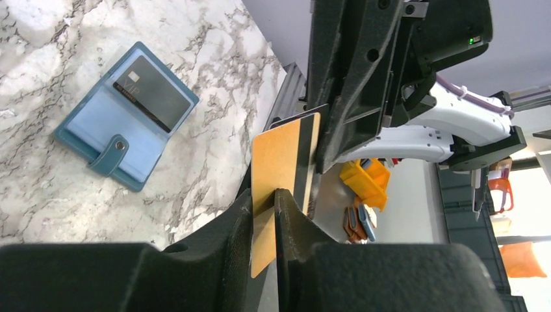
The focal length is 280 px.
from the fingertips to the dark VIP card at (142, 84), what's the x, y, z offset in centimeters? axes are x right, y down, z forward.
(-15.7, -11.0, 19.0)
